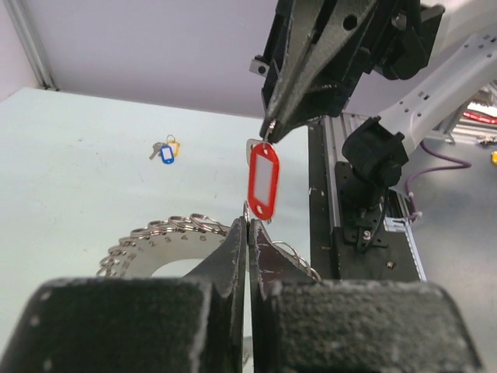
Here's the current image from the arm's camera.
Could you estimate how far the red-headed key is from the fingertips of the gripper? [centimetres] 4.1 centimetres.
